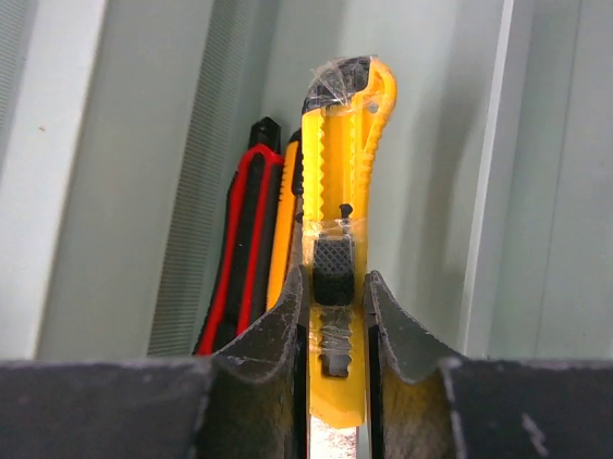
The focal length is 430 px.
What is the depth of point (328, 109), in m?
0.142
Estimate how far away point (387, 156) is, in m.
0.199
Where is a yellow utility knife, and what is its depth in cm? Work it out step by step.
Location: (351, 99)
Opposite edges: (318, 417), (353, 58)
Apparent size = sqrt((353 - 318)**2 + (417 - 58)**2) = 361 px
Physical size ~ 12.1 cm
Depth = focal length * physical size / apparent size = 430 * 12.1 / 361 = 14.4 cm
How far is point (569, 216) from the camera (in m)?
0.271
